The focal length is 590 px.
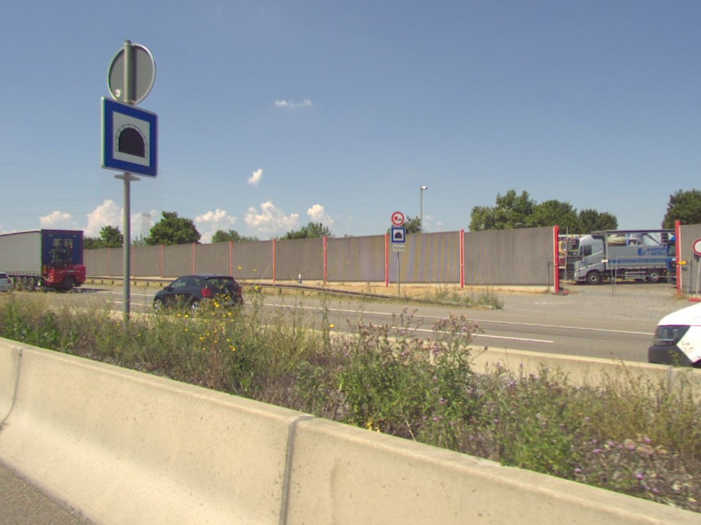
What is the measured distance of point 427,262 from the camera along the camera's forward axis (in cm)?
3646

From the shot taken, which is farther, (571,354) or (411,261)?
(411,261)

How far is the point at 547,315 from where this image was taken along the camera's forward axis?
2124cm

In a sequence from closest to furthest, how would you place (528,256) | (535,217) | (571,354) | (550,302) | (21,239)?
(571,354), (550,302), (528,256), (21,239), (535,217)

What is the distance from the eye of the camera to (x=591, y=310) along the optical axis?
23.2 m

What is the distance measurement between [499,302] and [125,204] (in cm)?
1918

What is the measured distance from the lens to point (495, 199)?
48.1 m

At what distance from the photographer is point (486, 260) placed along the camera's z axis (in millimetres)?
33409

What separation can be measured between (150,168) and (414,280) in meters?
30.3

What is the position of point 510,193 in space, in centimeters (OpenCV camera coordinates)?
(1332, -555, 4812)

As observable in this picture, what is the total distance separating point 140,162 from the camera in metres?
7.73

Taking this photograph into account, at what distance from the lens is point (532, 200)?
47177 millimetres

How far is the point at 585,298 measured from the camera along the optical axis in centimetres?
2759

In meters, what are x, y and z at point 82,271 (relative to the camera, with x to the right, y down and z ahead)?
(-16.93, 0.53, 38.77)

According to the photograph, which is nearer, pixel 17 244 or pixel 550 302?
pixel 550 302

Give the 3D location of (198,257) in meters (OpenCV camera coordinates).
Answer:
(-13.83, -0.43, 55.05)

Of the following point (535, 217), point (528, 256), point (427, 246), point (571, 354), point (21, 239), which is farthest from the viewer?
point (535, 217)

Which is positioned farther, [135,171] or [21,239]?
[21,239]

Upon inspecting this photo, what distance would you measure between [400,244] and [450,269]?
17.1ft

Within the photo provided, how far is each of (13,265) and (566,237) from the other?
3665 centimetres

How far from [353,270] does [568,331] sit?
26004 mm

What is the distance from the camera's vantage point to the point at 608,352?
1110 cm

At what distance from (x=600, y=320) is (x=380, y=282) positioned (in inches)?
833
